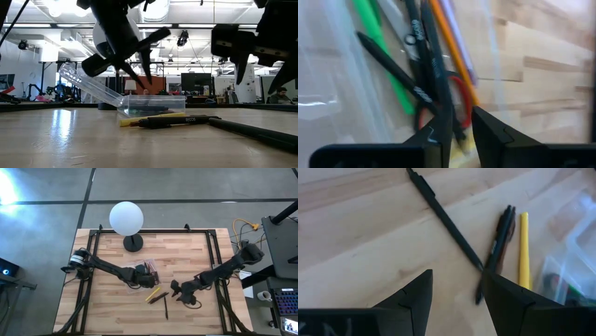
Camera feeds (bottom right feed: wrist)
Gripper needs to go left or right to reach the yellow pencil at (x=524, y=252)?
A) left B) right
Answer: B
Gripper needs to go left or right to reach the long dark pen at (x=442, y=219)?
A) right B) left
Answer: B
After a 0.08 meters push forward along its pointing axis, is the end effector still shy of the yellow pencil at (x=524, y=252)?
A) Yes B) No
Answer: A
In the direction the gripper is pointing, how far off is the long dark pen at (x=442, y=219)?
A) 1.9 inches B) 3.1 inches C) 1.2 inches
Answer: B
